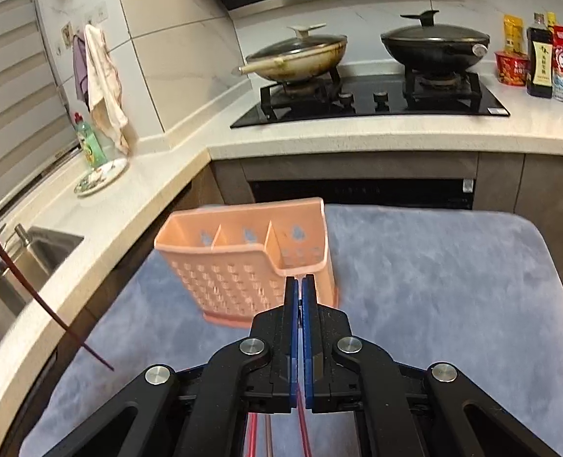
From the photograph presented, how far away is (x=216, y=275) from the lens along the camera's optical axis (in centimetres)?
32.2

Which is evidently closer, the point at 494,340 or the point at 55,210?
the point at 494,340

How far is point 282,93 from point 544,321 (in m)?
0.93

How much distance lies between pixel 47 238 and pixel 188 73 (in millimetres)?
663

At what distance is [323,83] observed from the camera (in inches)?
34.27

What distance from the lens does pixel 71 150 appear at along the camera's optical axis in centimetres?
92.4

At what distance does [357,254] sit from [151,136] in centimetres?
70.9

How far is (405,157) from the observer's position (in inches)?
24.29

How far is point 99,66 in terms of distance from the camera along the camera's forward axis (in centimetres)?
67.2

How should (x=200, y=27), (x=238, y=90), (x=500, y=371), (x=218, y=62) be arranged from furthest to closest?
(x=238, y=90), (x=218, y=62), (x=200, y=27), (x=500, y=371)

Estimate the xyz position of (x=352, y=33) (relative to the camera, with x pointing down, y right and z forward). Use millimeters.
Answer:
(-727, 257, 937)

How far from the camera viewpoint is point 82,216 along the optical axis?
0.66m

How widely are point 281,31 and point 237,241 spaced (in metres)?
1.03

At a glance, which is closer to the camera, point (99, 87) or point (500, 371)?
point (500, 371)

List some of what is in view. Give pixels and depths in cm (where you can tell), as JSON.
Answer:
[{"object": "dark red chopstick", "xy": [20, 278]}, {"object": "counter", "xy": [70, 269], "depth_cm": 48.0}, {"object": "cloth", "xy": [445, 274], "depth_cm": 36.1}, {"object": "holder", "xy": [245, 269], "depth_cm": 30.0}]

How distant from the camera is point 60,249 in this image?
559 mm

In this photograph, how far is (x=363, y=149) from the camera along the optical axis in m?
0.63

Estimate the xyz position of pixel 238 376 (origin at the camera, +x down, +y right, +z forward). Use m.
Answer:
(0.037, -0.011, 0.069)
